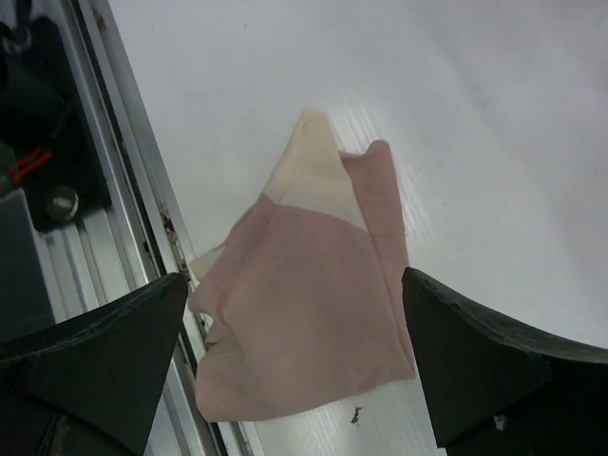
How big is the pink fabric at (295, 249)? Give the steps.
Physical size ≈ 19.2 cm
Edge pixels: (288, 143), (307, 409)
Size in the image = √((307 − 288)² + (409 − 143)²) = 267 px
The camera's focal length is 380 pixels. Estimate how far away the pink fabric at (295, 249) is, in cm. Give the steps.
Depth = focal length × physical size / size in the image = 380 × 19.2 / 267 = 27.3 cm
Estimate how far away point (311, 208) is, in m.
0.273
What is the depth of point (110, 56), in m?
0.333
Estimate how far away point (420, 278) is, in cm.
12.8
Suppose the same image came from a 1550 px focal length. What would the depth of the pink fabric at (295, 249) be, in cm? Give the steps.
Depth = focal length × physical size / size in the image = 1550 × 19.2 / 267 = 111.5 cm
